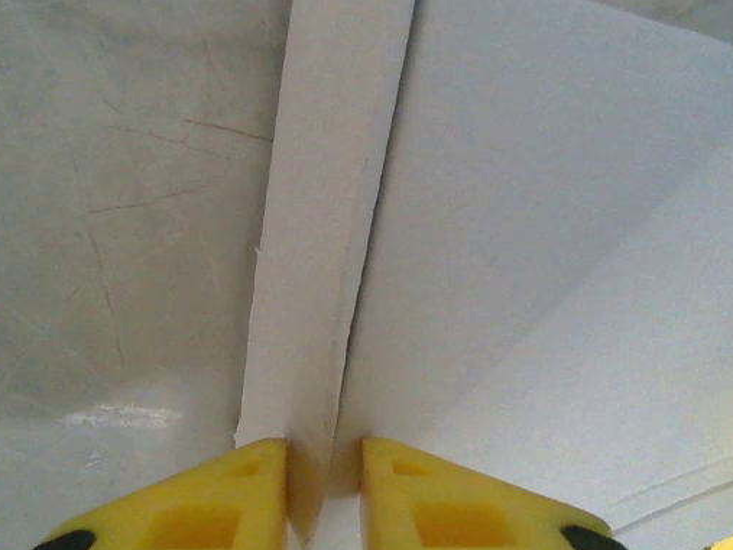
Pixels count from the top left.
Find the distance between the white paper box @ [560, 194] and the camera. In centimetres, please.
8.9 centimetres.
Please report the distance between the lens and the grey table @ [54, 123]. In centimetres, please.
7.4 centimetres.
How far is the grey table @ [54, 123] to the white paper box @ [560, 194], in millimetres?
74 millimetres.
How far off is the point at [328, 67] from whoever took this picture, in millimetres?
74 millimetres.
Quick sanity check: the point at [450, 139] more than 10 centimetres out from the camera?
No.
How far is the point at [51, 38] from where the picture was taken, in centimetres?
7.0 centimetres.
